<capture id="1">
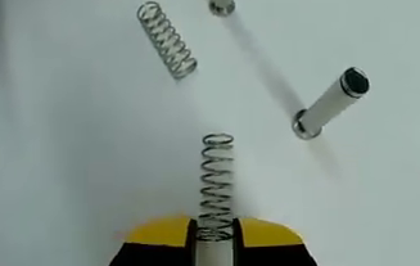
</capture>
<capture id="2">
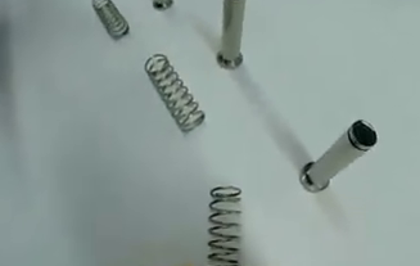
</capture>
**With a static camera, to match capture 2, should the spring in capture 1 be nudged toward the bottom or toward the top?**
Toward the bottom.

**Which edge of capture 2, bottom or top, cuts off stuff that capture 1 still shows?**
Bottom.

